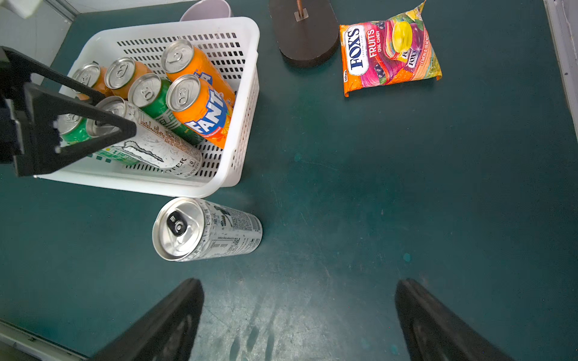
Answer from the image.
<question>If the gripper picked up the orange aluminium Fanta can at pixel (199, 107), would it bring it closer to the camera or farther from the camera to place it at the silver-white can at pixel (199, 229)?</question>
<answer>closer</answer>
<question>With the colourful candy bag at pixel (388, 54) as the goal, is the required motion of the silver-white can at pixel (199, 229) to the left or to the right in the image?</question>
<answer>right</answer>
<question>is the white perforated basket at pixel (227, 38) close enough for the fingertips if they can only reach 900 millimeters? Write 1 for yes and 0 for no.</question>
<answer>1</answer>
<question>Which direction, right or left, would a robot push the tall silver can at pixel (157, 147) to get it to the colourful candy bag at pixel (388, 54)?</question>
<answer>right</answer>
<question>Would moving the orange aluminium Fanta can at pixel (199, 107) left or right bring it to the horizontal centre of the image?</question>
<answer>right</answer>
